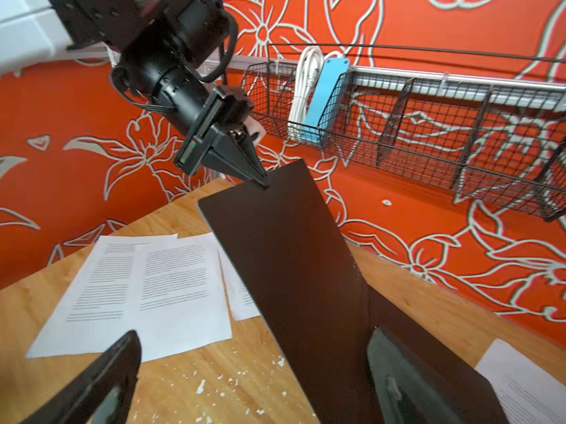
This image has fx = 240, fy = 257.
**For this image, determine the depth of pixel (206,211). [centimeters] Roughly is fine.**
The depth is 18 cm.

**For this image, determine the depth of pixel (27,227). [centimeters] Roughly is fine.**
The depth is 51 cm.

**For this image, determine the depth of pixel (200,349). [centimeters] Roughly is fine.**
The depth is 43 cm.

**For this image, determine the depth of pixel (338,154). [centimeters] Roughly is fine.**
The depth is 63 cm.

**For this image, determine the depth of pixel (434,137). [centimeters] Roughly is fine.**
The depth is 50 cm.

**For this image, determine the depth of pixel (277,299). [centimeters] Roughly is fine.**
The depth is 21 cm.

